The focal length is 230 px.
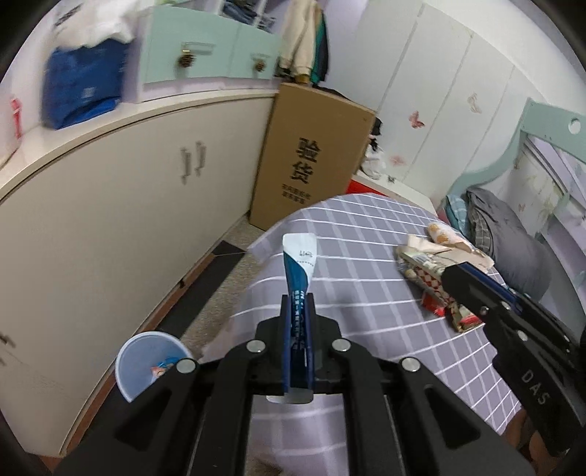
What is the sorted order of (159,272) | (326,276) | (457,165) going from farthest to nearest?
(457,165) → (159,272) → (326,276)

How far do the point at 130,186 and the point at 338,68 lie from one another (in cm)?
148.7

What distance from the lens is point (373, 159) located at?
4.327 ft

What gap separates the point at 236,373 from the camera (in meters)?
0.06

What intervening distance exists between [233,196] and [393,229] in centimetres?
84.1

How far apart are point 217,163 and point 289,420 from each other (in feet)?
2.66

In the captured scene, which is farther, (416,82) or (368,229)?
(416,82)

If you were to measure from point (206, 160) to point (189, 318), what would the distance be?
629 mm

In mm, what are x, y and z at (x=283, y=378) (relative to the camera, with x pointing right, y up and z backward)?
(-4, -45, -66)

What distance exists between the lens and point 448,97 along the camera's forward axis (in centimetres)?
102.0

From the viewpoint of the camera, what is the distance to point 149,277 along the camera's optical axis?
0.64 metres

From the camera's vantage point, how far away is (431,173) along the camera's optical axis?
1398mm

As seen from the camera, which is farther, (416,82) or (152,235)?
(416,82)

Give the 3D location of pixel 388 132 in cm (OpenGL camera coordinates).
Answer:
(67.1, 80.3, -135.5)

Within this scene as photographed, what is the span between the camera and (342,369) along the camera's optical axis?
6.9cm

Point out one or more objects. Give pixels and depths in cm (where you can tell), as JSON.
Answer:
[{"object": "blue bag", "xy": [80, 91]}, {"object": "pale blue bin", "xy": [146, 362], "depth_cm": 55.0}, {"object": "tall cardboard box", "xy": [311, 157], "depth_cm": 97.8}, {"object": "long cream cabinet", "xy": [128, 204], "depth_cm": 44.1}]

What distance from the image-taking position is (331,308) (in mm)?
212

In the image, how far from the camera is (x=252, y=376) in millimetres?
67
